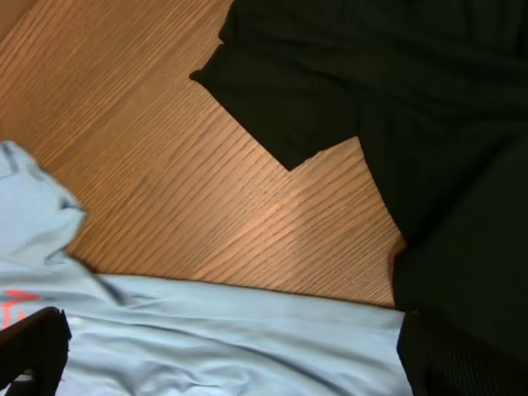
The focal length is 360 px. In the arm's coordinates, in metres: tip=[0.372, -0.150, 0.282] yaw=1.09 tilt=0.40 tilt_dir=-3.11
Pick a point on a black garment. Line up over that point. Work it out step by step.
Black garment: pixel (446, 78)
Where the gripper would land: (290, 208)
Offset right in the image ≈ 0.141 m
Offset up in the image ≈ 0.126 m
Image right, in the arm's axes = (cos(yaw), sin(yaw)) = (cos(1.09), sin(1.09)) = (0.462, 0.887)
Image up, in the arm's axes = (-sin(yaw), cos(yaw)) = (-0.887, 0.462)
Move = offset right × image right + offset up × image up = 0.141 × (0.462, 0.887) + 0.126 × (-0.887, 0.462) = (-0.047, 0.183) m
New position = tip + move = (0.372, -0.150) + (-0.047, 0.183) = (0.325, 0.033) m
Length of the move = √((-0.047)² + 0.183²) = 0.189 m
Lined up before moving (within 0.02 m)? 0.189 ≥ 0.02, so no
